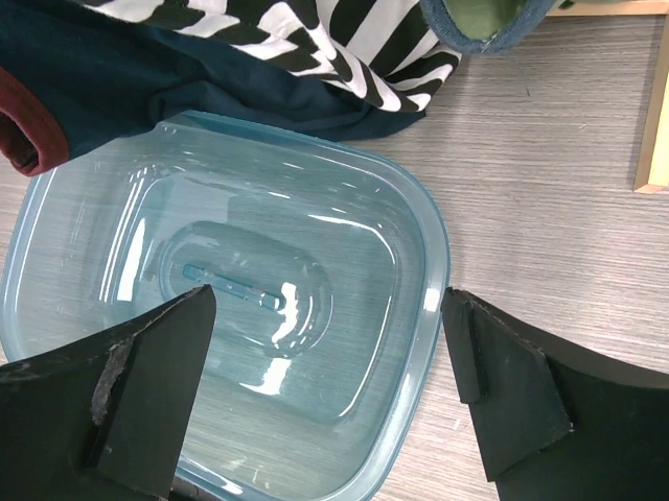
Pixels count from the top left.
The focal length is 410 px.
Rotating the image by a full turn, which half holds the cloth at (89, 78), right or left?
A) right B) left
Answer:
B
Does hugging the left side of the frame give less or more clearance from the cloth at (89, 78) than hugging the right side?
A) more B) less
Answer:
B
